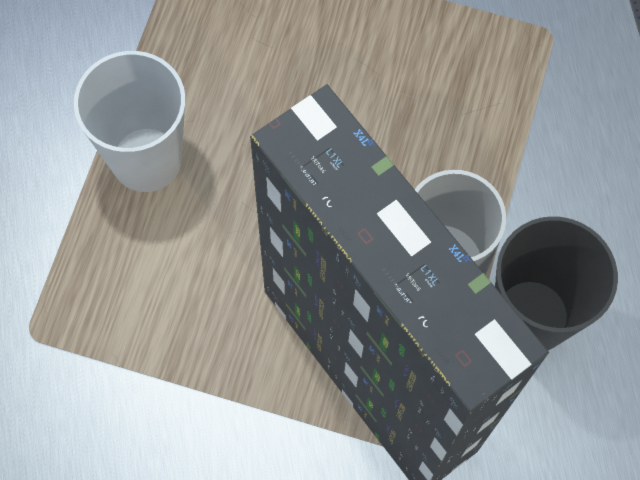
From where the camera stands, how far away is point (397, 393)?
2.642ft

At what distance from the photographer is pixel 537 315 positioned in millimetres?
1002

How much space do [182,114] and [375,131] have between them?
186mm

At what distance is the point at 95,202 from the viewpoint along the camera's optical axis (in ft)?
3.381

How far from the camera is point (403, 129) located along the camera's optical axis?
1055 mm

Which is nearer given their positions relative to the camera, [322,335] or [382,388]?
[382,388]

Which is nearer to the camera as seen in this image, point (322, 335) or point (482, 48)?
point (322, 335)

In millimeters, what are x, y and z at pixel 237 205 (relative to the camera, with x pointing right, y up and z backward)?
(-65, 27, -1031)

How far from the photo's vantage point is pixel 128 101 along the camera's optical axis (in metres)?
1.007

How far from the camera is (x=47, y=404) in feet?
3.208

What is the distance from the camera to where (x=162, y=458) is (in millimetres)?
966

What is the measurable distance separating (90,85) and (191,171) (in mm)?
122

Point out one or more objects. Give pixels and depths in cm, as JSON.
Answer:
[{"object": "cup", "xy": [556, 277], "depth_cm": 99.0}]

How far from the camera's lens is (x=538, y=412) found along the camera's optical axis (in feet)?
3.218

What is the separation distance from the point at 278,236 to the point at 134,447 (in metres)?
0.238

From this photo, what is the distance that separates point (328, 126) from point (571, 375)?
36.4 centimetres

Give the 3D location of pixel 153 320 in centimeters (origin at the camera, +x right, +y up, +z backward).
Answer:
(-12.8, -6.2, -99.9)
